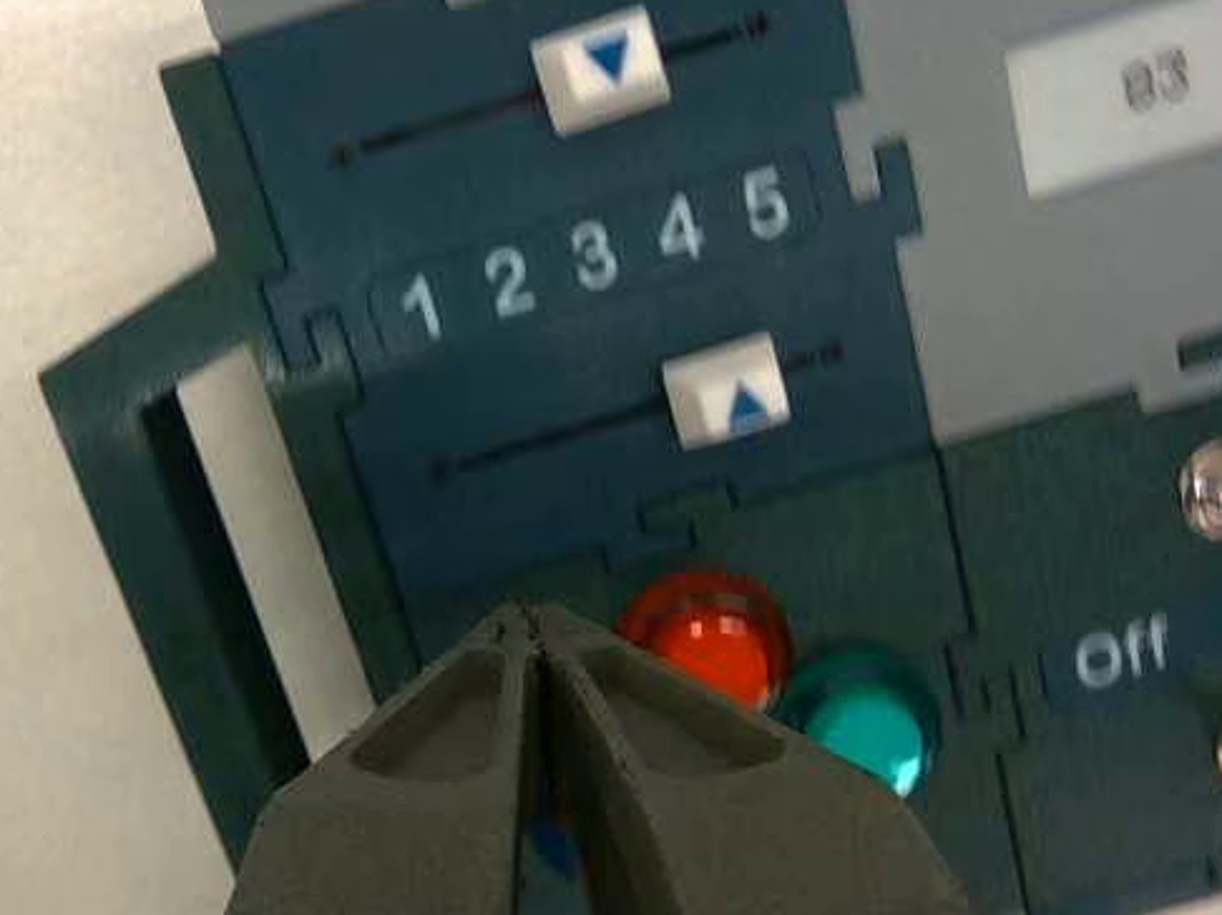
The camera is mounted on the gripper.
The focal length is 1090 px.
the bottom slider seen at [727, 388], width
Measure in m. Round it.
0.02m or so.

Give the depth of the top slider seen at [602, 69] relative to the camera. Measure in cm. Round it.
Somewhere near 16cm.

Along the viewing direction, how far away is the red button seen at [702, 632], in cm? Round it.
It's roughly 19cm from the lens.

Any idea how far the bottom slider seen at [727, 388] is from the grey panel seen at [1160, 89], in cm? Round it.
roughly 9cm

